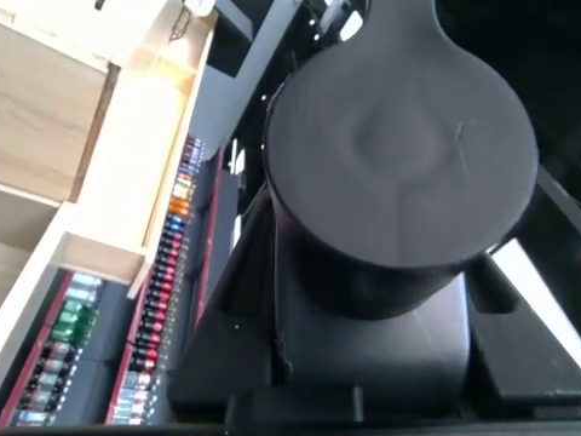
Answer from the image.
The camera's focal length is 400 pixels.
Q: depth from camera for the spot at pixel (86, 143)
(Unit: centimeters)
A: 71.2cm
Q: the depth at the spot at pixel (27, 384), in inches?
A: 80.5in
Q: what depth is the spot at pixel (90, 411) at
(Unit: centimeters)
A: 219.5cm
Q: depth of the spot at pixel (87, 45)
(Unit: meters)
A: 0.602m
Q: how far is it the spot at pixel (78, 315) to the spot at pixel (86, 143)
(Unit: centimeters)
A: 207.3cm
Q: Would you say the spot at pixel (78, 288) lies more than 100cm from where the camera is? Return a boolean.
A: True
